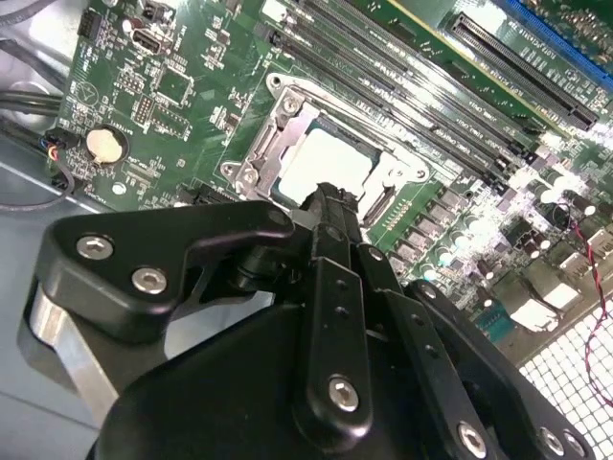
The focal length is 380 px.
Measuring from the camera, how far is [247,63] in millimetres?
192

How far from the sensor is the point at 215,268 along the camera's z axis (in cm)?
10.5

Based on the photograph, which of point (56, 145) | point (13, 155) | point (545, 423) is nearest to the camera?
point (545, 423)

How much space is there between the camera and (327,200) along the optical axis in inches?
5.76

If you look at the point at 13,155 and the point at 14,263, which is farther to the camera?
the point at 13,155

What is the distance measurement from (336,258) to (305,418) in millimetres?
53

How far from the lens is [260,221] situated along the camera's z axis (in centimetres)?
10.5

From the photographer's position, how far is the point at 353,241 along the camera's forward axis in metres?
0.130

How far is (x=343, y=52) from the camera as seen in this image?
0.184 metres

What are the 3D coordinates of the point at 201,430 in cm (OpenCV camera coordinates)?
(-1.5, 2.9, 5.4)

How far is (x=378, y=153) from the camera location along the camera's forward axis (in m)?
0.207

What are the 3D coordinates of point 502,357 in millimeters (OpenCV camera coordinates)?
(52, 34, 100)

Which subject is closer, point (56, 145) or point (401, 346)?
point (401, 346)

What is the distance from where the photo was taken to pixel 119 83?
0.200 meters

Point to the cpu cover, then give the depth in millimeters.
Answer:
(251, 153), 208 millimeters

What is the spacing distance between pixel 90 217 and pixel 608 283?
0.821 ft

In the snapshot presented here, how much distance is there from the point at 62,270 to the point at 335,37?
16.3 centimetres

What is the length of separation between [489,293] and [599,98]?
0.413 feet
